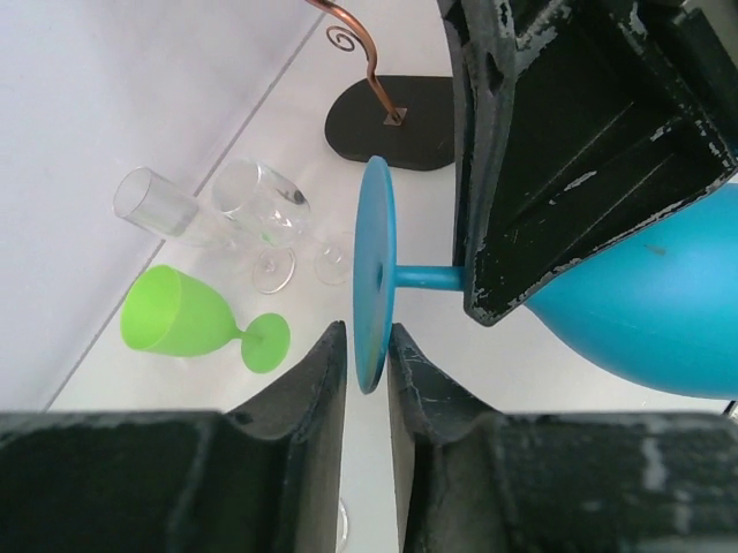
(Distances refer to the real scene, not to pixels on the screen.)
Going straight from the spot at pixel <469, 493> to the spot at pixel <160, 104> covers 75.1 cm.
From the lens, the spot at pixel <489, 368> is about 42.0 cm away.
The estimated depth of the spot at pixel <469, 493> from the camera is 3.1 cm.
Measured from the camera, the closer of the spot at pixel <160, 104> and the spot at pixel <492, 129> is the spot at pixel <492, 129>.
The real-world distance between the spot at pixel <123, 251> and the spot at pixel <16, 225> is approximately 14.8 cm.
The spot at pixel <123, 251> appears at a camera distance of 72.3 cm.
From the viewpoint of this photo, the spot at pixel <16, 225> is 60.1 cm away.
